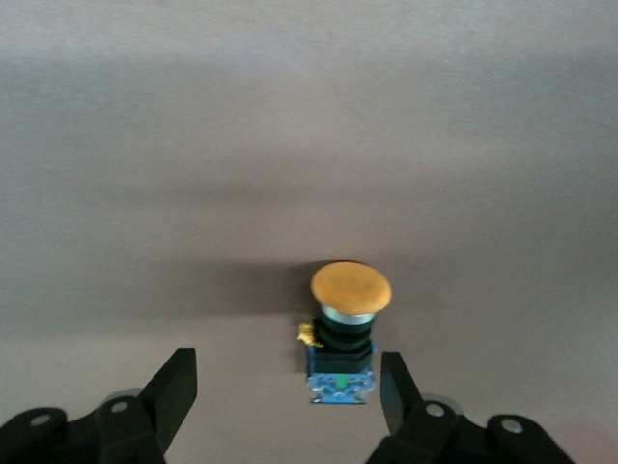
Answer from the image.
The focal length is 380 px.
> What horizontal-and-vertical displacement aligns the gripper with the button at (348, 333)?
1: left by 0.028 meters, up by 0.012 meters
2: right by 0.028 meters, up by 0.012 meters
2
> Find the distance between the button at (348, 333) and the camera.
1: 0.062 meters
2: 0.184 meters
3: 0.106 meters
2
